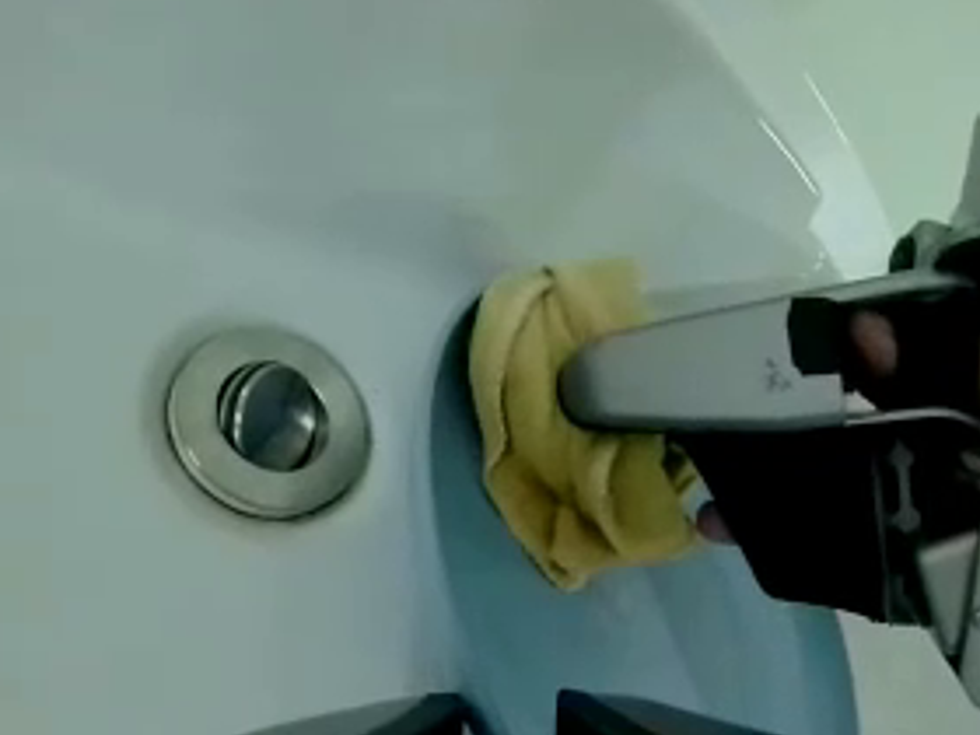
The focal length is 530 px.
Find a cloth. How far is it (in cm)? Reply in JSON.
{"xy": [554, 460], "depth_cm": 16.0}
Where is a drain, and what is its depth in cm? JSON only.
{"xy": [264, 421], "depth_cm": 14.4}
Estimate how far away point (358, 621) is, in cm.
14.5
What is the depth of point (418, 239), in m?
0.184
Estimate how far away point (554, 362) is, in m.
0.156
